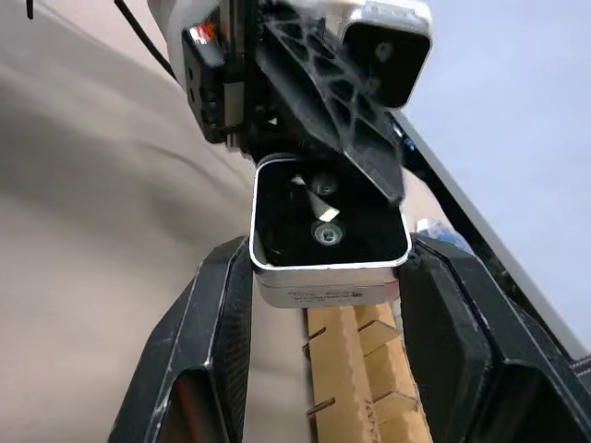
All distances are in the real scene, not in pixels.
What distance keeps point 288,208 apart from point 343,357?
13.4 cm

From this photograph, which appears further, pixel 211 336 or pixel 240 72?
pixel 240 72

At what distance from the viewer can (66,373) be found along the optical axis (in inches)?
5.84

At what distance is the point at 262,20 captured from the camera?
11.1cm

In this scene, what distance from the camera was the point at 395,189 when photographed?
95 mm

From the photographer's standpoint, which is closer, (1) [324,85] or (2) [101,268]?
(1) [324,85]

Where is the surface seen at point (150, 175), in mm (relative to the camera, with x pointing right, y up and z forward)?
(-96, 30, 251)

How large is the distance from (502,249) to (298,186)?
0.87 metres

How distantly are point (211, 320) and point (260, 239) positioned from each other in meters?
0.04

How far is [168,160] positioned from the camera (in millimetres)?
275

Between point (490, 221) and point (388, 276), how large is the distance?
34.90 inches

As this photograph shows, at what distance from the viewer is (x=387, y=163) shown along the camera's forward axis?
97 millimetres

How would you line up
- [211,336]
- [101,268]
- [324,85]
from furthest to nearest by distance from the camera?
[101,268], [324,85], [211,336]

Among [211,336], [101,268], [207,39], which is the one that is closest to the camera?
[211,336]

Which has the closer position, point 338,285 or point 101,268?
point 338,285

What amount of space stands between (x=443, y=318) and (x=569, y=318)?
0.84m

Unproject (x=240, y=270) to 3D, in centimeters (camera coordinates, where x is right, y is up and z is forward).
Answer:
(-1.2, -1.2, 8.5)

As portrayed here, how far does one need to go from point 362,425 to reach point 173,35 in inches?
7.75

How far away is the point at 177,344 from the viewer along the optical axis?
0.06 m

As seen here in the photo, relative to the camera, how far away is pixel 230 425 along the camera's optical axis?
2.61 inches

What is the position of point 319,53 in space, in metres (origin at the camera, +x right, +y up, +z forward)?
(0.008, 0.047, 0.103)

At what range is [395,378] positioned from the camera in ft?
0.72

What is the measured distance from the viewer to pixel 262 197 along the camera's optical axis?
10.7 cm
